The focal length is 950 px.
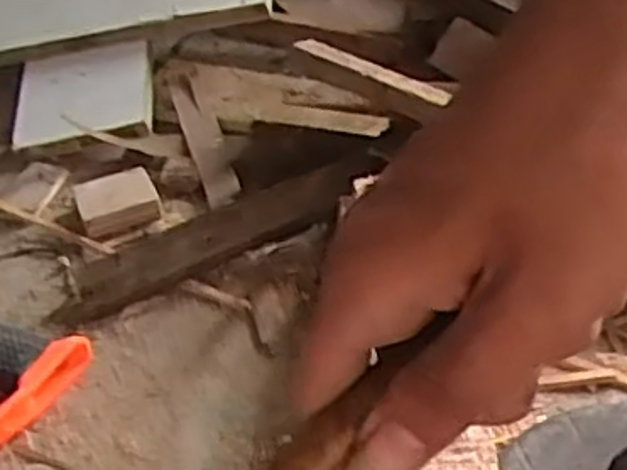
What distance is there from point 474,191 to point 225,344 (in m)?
0.362

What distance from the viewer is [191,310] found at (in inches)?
23.00

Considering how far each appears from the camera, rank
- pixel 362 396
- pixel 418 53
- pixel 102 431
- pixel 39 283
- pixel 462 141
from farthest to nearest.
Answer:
1. pixel 418 53
2. pixel 39 283
3. pixel 102 431
4. pixel 362 396
5. pixel 462 141

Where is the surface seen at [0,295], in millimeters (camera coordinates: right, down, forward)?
(-198, 38, 613)

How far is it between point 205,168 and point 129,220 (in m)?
0.070

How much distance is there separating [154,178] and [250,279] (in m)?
0.130

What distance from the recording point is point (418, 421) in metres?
0.239

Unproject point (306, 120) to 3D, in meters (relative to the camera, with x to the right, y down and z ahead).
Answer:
(-0.005, -0.081, 0.674)

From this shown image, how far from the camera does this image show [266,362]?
549 mm

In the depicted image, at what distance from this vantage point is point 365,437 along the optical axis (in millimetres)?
244

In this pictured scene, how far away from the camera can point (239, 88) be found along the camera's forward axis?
744mm

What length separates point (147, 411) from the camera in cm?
53.3

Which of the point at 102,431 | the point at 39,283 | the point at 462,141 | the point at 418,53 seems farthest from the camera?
the point at 418,53

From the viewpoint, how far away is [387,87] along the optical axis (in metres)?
0.595

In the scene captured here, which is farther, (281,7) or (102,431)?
(281,7)

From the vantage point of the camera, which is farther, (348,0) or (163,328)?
(348,0)

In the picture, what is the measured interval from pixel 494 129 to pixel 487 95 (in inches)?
0.50

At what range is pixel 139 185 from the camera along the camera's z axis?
2.200 ft

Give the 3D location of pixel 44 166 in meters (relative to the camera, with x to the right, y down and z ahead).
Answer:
(-0.194, -0.050, 0.697)

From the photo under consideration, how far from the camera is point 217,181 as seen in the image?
2.225ft

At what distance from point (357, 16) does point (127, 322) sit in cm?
40.5

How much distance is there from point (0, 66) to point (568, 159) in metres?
0.649

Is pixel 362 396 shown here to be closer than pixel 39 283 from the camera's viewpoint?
Yes
